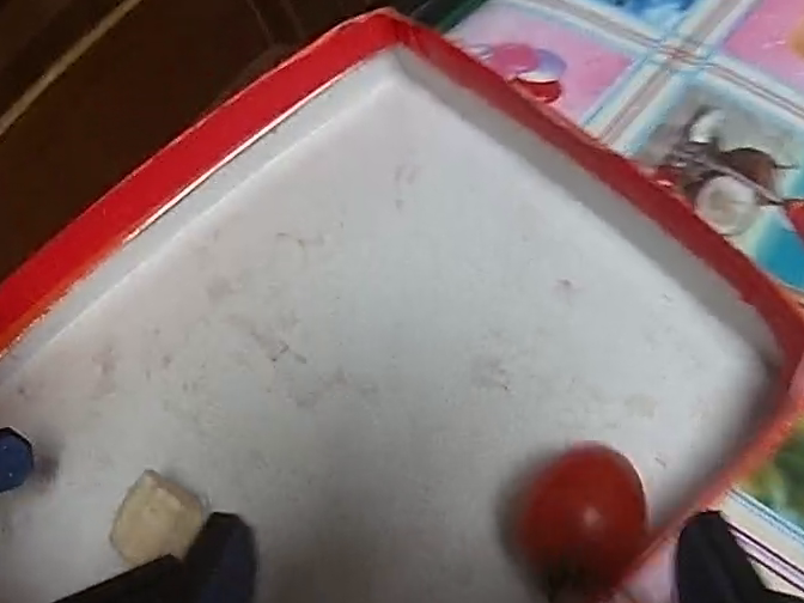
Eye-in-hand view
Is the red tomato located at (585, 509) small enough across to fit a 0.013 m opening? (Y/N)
N

